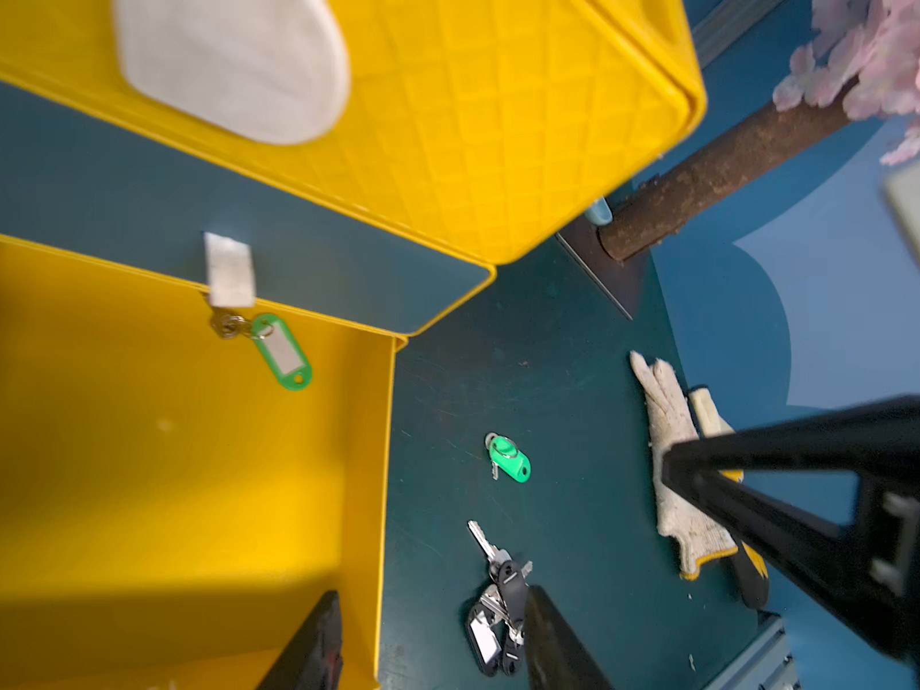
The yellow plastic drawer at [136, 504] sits 17 cm from the gripper's fingertips.
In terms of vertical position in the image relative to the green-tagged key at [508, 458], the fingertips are further down.
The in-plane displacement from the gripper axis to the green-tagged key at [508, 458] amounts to 6 cm to the right and 12 cm down.
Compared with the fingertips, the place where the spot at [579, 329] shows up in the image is higher.
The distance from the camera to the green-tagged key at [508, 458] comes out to 31 cm.
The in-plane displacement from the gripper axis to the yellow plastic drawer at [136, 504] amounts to 14 cm to the left and 5 cm down.
